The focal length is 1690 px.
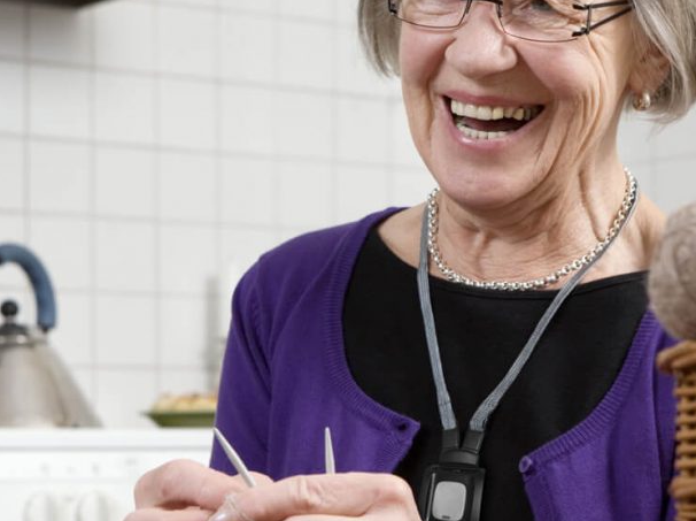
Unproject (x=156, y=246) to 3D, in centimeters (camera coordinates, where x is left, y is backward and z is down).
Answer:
(36, -319, -3)

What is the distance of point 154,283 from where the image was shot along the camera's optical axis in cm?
318

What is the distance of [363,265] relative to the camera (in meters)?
1.36

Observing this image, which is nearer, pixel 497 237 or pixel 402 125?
pixel 497 237

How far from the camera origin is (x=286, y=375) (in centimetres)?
130

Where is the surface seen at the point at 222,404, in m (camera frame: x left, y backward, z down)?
(0.10, -1.36, 0.12)

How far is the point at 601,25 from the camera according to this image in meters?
1.22

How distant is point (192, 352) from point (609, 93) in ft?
6.71

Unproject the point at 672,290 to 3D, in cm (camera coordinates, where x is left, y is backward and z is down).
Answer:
(-12, -63, 1)

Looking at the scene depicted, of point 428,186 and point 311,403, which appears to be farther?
point 428,186

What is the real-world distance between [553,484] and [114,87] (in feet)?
7.00

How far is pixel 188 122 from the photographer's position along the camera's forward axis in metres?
3.25

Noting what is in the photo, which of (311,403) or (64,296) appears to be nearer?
(311,403)

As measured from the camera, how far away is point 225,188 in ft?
10.8

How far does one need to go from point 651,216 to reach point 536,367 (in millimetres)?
176

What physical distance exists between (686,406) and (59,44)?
2.58 m

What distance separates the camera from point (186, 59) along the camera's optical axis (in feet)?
10.7

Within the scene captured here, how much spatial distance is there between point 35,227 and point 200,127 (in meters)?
0.40

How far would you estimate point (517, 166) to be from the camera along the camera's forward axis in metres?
1.22

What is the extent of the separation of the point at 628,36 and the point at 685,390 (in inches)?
25.7

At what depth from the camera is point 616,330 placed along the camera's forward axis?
1231mm
